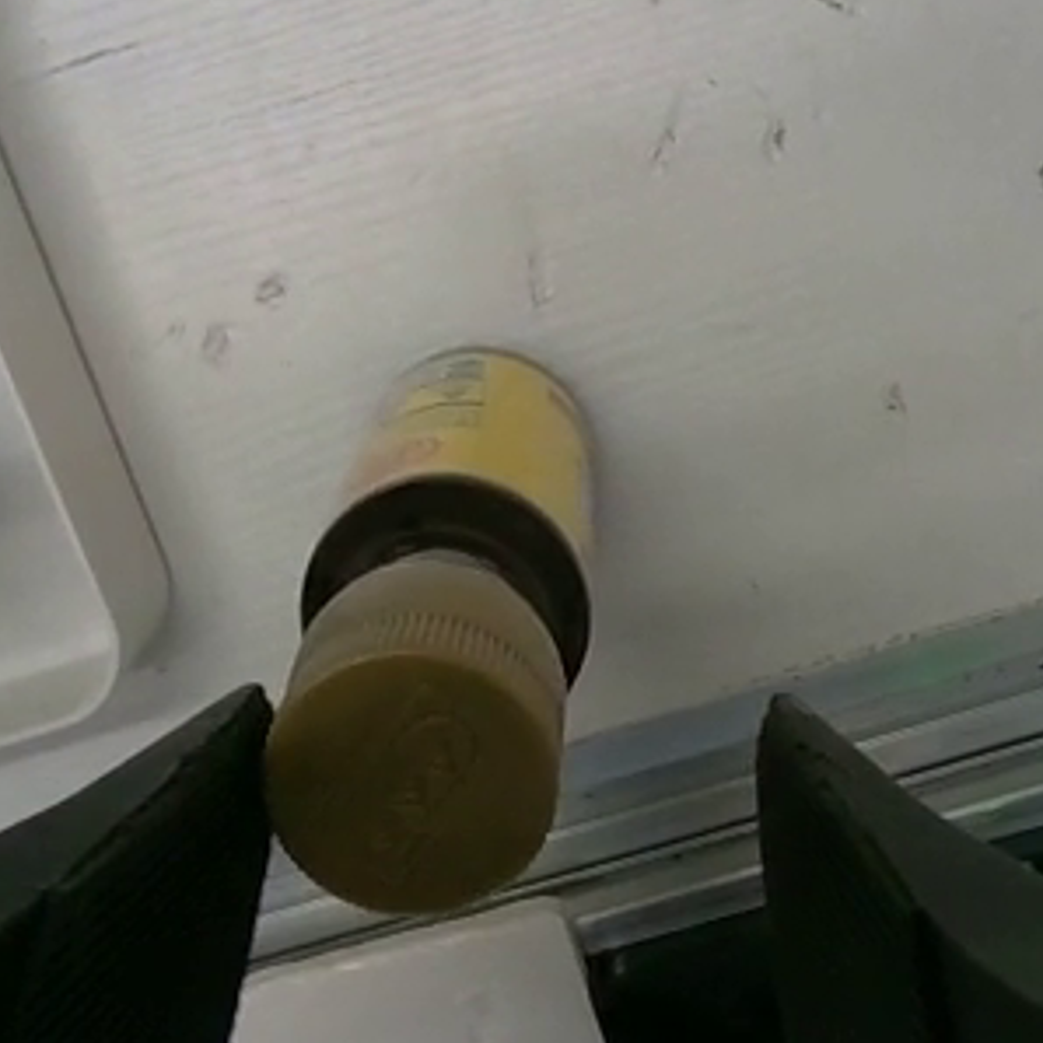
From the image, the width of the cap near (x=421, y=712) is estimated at 2.6 cm.
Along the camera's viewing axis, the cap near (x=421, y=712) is 12.6 cm out.
